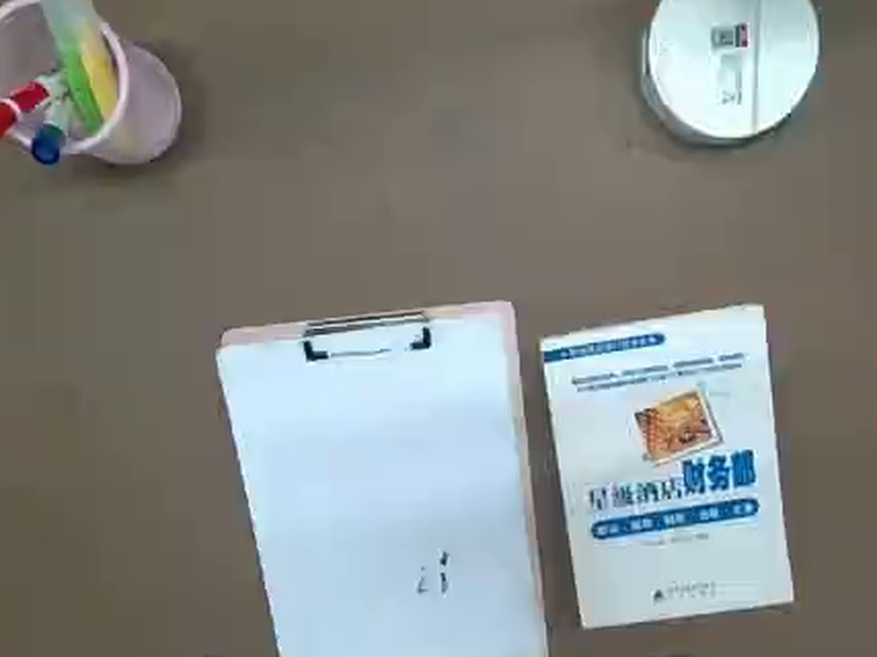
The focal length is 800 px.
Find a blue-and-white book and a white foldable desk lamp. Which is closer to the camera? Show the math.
Blue-and-white book: at (670, 462), depth ≈ 62.0 cm
White foldable desk lamp: at (726, 48), depth ≈ 54.0 cm
Comparison: 54.0 < 62.0
Closer: white foldable desk lamp
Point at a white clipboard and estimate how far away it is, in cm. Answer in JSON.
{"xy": [383, 501], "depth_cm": 63.1}
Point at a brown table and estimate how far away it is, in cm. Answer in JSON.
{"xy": [5, 440], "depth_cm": 61.8}
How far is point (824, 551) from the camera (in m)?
0.65
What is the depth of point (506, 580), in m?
0.65
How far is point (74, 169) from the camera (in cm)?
57.5
